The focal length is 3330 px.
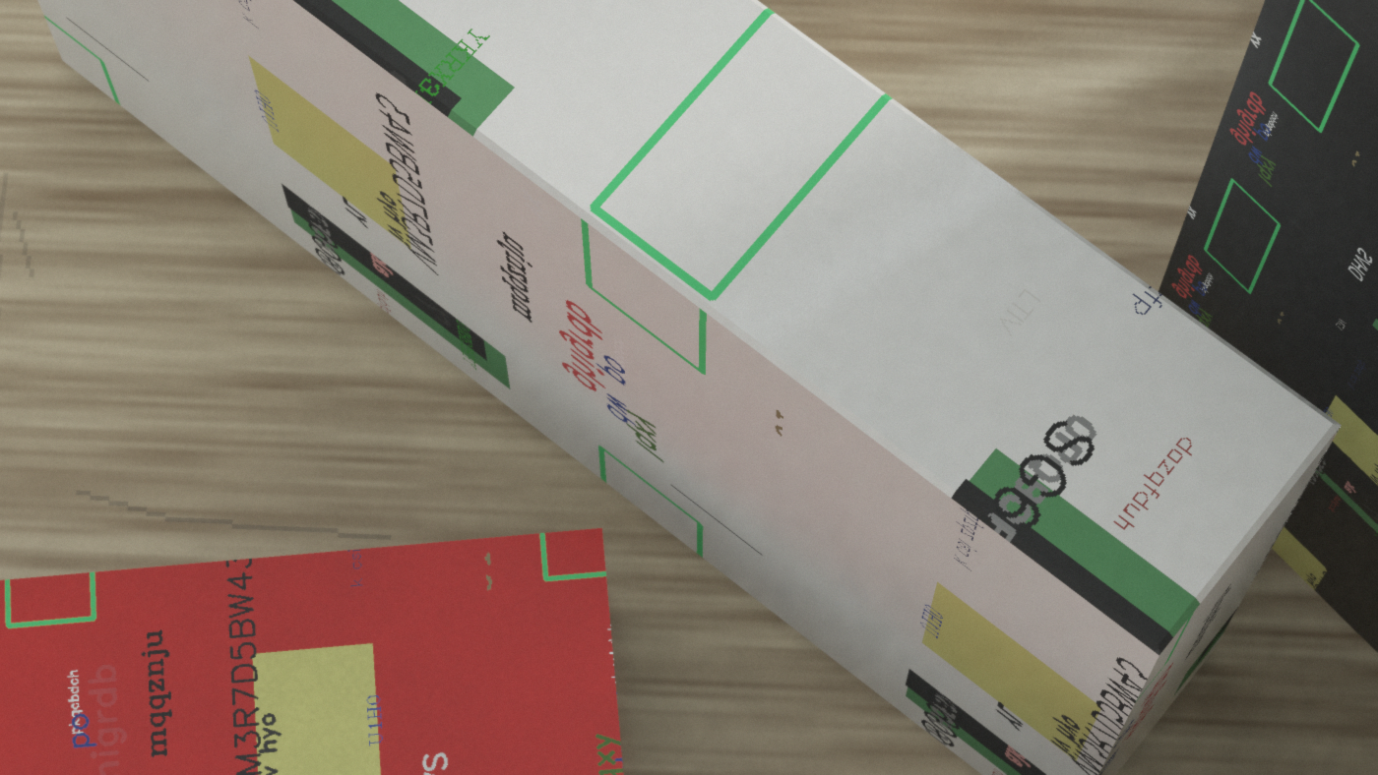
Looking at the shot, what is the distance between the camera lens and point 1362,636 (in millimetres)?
479

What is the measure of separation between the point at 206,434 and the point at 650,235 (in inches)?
4.76

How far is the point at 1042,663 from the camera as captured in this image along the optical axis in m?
0.409

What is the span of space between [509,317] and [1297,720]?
0.128 meters

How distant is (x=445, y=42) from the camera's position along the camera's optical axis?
401 mm

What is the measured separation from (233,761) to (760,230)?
0.356 feet

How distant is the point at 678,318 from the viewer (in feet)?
1.309

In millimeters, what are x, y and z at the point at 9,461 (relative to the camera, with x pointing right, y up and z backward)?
(-100, -11, -489)

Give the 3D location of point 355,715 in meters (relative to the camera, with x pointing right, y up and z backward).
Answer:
(-0.044, -0.044, -0.443)

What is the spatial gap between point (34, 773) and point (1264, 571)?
17.7 cm

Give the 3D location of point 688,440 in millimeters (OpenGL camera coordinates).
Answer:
(0, -7, -439)

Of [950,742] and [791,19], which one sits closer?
[950,742]

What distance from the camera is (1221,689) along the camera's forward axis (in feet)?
1.566

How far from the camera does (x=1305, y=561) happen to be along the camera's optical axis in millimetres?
476

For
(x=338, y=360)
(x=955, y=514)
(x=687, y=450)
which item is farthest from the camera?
(x=338, y=360)

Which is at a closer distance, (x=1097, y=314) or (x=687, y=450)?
(x=1097, y=314)

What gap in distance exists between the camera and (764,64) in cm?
40.0

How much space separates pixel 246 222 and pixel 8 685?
90mm

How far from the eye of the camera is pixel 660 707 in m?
0.476

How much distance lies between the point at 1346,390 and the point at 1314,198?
0.040 metres

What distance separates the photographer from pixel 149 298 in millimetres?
498

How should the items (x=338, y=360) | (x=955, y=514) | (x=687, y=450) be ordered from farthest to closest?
(x=338, y=360) → (x=687, y=450) → (x=955, y=514)
